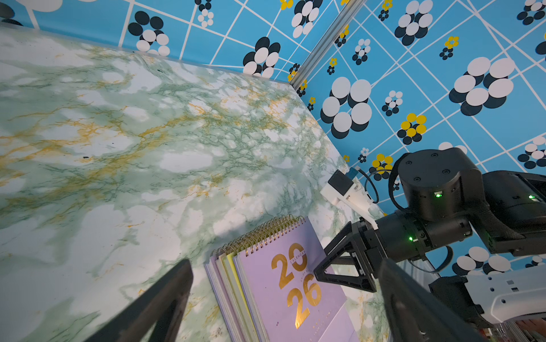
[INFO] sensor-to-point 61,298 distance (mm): 173
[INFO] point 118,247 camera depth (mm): 213
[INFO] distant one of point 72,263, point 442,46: point 442,46
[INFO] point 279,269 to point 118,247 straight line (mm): 191
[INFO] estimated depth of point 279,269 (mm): 260
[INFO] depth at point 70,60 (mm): 292
